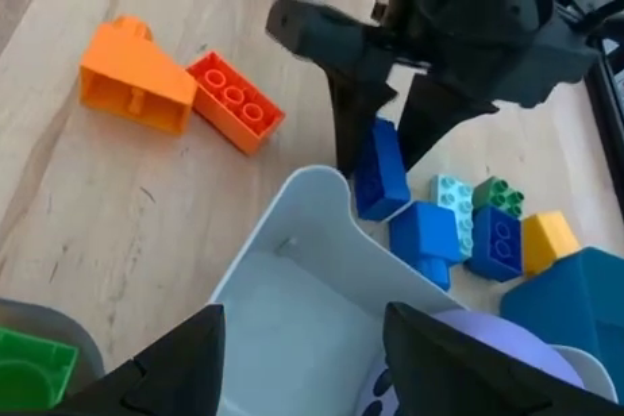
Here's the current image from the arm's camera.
Which is farther from the robot gripper's fingertips: the yellow brick at [551, 243], or the blue brick at [384, 196]?
A: the blue brick B: the yellow brick
B
To place the blue brick at [384, 196] at the green brick at [495, 193], which direction across the image would it travel, left or right?
A: right B: left
A
